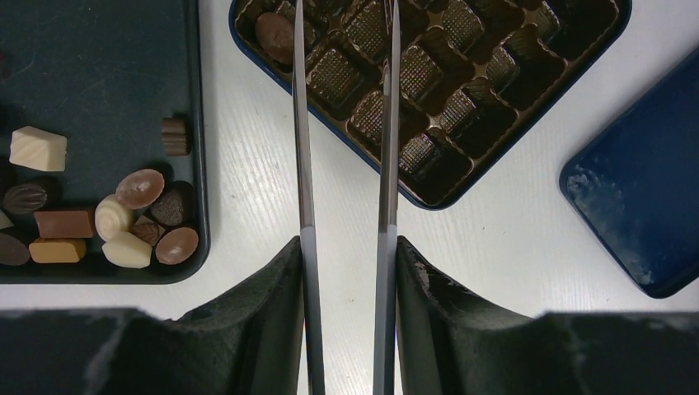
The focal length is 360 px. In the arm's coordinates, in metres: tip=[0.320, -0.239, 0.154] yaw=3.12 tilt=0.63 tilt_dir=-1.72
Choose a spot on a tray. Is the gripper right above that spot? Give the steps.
Tray: at (518, 43)
Going straight down, the gripper lands at: (335, 176)
Error right in the image ≈ 0.127 m
Error up in the image ≈ 0.098 m
Image right, in the arm's axes = (cos(yaw), sin(yaw)) = (cos(3.12), sin(3.12)) = (-1.000, 0.022)
Image up, in the arm's axes = (-sin(yaw), cos(yaw)) = (-0.022, -1.000)
Move = error right × image right + error up × image up = 0.127 × (-1.000, 0.022) + 0.098 × (-0.022, -1.000) = (-0.129, -0.095) m
Target = tip + move = (0.320, -0.239) + (-0.129, -0.095) = (0.191, -0.334) m
Distance to move = √((-0.129)² + (-0.095)²) = 0.160 m
Lined up (within 0.02 m)? 0.160 ≥ 0.02, so no
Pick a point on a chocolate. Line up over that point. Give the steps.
Chocolate: at (37, 193)
Going straight down, the gripper lands at: (335, 176)
Error right in the image ≈ -0.215 m
Error up in the image ≈ -0.003 m
Image right, in the arm's axes = (cos(yaw), sin(yaw)) = (cos(3.12), sin(3.12)) = (-1.000, 0.022)
Image up, in the arm's axes = (-sin(yaw), cos(yaw)) = (-0.022, -1.000)
Move = error right × image right + error up × image up = -0.215 × (-1.000, 0.022) + (-0.003) × (-0.022, -1.000) = (0.215, -0.002) m
Target = tip + move = (0.320, -0.239) + (0.215, -0.002) = (0.535, -0.241) m
Distance to move = √(0.215² + (-0.002)²) = 0.215 m
Lined up to begin with (within 0.02 m)? 0.215 ≥ 0.02, so no
